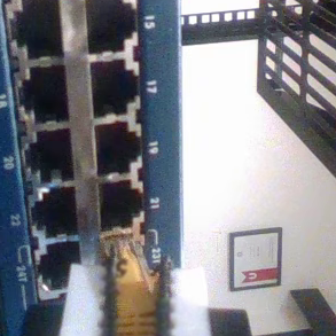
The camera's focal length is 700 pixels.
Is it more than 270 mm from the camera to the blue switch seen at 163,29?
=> No.
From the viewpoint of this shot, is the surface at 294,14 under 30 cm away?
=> No.
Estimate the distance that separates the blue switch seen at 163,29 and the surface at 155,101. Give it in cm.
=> 1.6 cm.
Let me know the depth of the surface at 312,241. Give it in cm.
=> 487.9 cm.
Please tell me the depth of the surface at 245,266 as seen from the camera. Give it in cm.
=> 486.5 cm.
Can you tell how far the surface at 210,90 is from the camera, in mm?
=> 4173 mm.
